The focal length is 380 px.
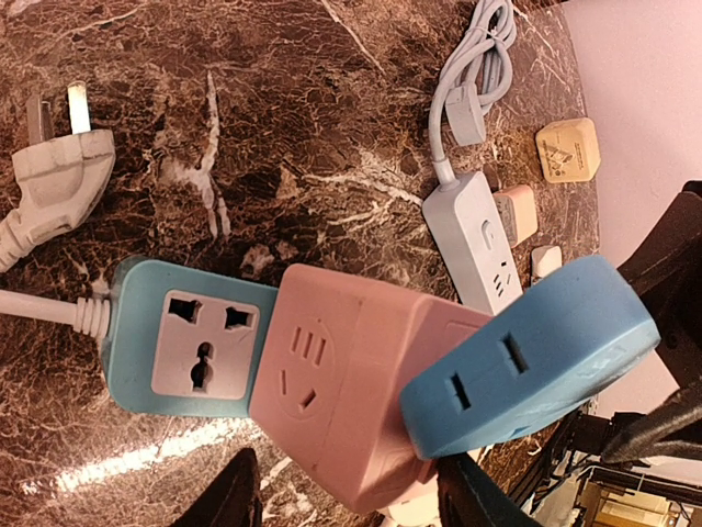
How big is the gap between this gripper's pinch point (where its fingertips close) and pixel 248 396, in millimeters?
48

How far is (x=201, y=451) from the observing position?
14.3cm

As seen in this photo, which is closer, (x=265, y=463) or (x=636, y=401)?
(x=265, y=463)

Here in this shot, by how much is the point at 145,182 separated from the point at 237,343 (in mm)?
69

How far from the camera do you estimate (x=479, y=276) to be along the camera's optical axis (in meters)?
0.22

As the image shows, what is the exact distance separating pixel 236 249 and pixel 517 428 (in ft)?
0.40

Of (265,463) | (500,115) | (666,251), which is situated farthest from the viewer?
(500,115)

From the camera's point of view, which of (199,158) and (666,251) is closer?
(666,251)

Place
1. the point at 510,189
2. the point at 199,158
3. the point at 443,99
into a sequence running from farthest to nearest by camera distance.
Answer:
1. the point at 510,189
2. the point at 443,99
3. the point at 199,158

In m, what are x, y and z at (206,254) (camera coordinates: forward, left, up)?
(0.143, 0.054, 0.004)

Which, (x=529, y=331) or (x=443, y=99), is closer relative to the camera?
(x=529, y=331)

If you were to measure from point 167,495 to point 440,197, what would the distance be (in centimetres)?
21.2

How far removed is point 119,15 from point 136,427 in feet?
0.54

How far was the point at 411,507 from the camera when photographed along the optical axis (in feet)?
0.63

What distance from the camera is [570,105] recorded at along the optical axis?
43.8 centimetres

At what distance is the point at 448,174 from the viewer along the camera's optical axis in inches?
8.33

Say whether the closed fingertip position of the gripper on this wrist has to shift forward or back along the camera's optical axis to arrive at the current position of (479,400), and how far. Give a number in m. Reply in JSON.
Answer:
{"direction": "back", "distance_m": 0.029}

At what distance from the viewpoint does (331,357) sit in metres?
0.10

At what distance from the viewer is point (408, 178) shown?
0.21 m

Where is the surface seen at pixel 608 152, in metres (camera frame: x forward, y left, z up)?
(0.542, -0.483, 0.204)

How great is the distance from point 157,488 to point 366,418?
11.4 cm

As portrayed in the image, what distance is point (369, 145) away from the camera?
0.20 meters

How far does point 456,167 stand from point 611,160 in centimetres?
51.9

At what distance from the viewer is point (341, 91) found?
7.13 inches

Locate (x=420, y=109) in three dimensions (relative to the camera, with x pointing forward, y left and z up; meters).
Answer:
(0.222, -0.050, 0.099)

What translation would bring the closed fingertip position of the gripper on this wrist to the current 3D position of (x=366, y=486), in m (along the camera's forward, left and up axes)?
(-0.012, -0.004, 0.000)

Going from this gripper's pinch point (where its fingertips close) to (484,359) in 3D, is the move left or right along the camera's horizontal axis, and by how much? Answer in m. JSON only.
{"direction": "right", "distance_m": 0.024}
